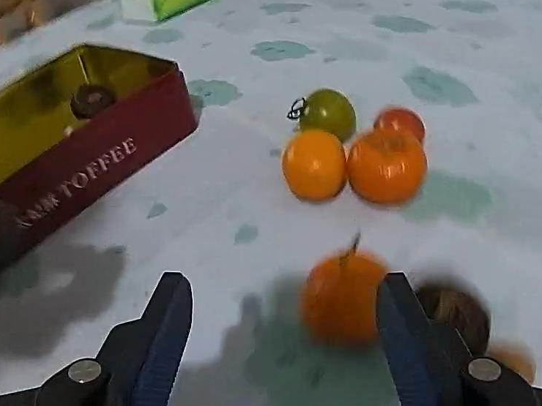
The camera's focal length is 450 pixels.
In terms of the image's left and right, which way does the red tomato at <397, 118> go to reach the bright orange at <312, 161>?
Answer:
Left
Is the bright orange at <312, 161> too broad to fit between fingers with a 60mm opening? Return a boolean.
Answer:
False
